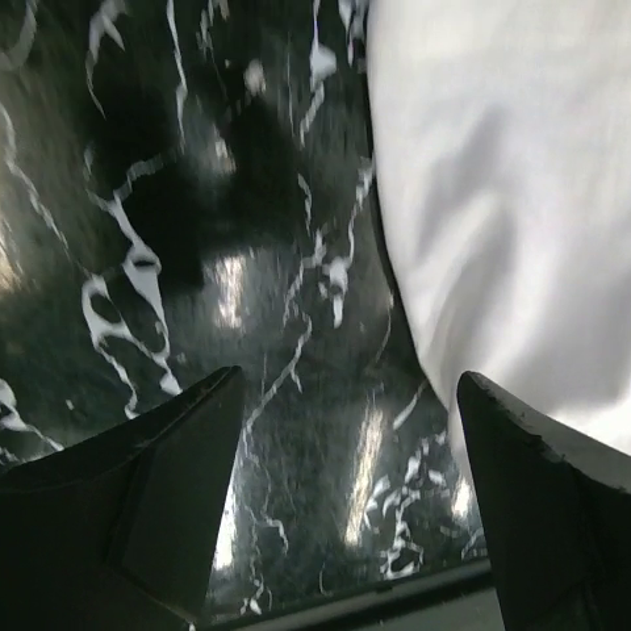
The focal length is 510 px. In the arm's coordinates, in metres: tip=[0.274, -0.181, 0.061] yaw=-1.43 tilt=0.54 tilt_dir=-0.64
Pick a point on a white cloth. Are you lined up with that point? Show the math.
White cloth: pixel (576, 150)
Going straight down, the gripper lands at: (299, 311)
Error right in the image ≈ 0.088 m
Error up in the image ≈ 0.058 m
Image right, in the arm's axes = (cos(yaw), sin(yaw)) = (cos(-1.43), sin(-1.43)) = (0.140, -0.990)
Image up, in the arm's axes = (-sin(yaw), cos(yaw)) = (0.990, 0.140)
Move = error right · image right + error up · image up = 0.088 · (0.140, -0.990) + 0.058 · (0.990, 0.140) = (0.070, -0.079) m
Goal = tip + move = (0.274, -0.181) + (0.070, -0.079) = (0.344, -0.260) m
Length of the move = √(0.070² + (-0.079)²) = 0.106 m
Lined up (within 0.02 m)? 0.106 ≥ 0.02, so no
